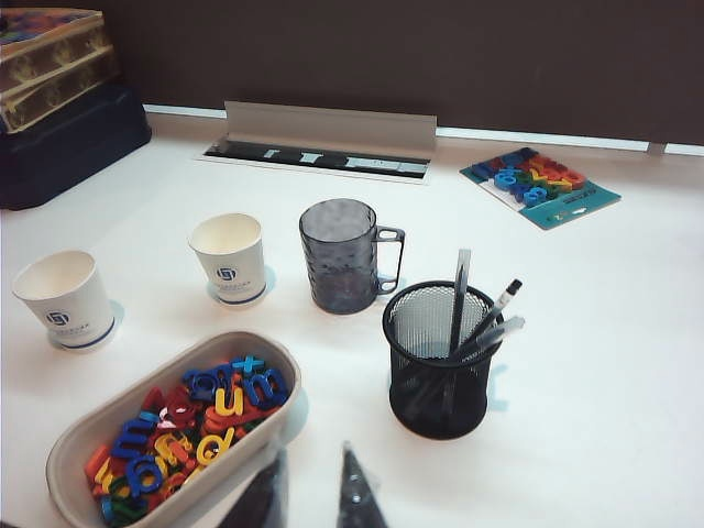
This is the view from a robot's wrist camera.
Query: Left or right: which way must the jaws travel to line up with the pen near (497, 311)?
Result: right
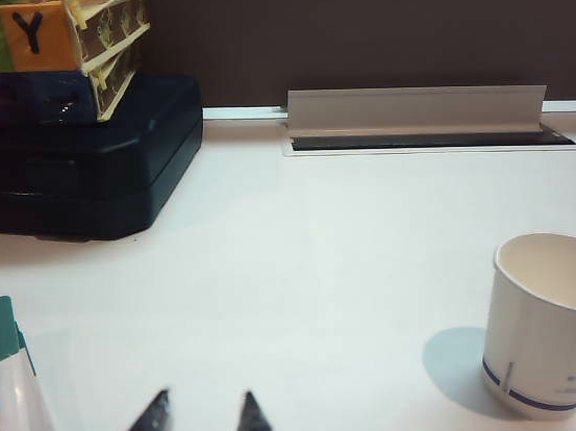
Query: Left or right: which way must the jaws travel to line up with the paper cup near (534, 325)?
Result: right
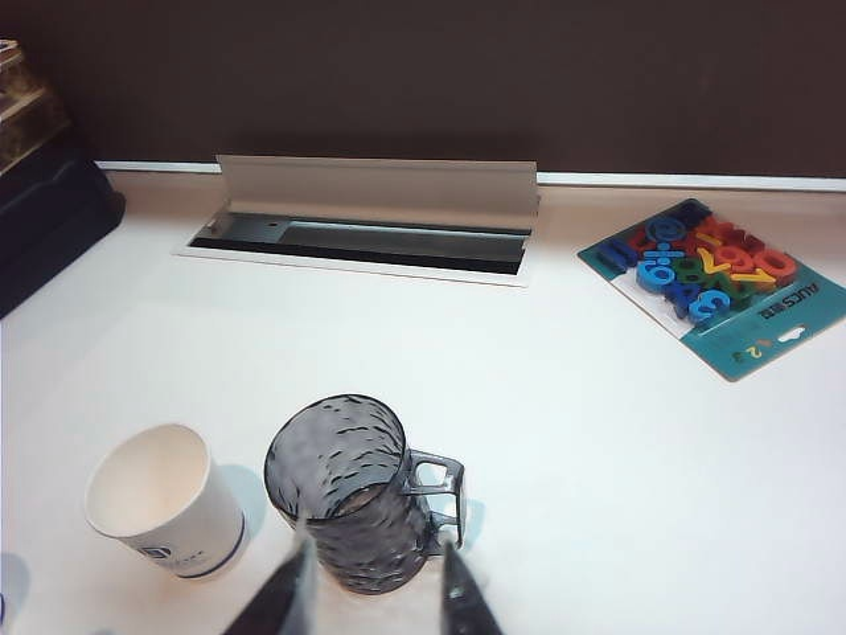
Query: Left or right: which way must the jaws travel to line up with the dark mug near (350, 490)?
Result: left
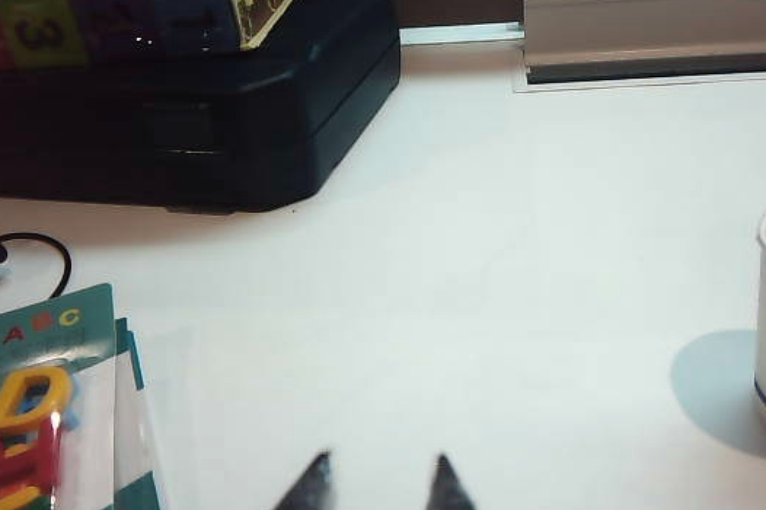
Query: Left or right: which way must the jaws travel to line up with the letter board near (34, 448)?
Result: left
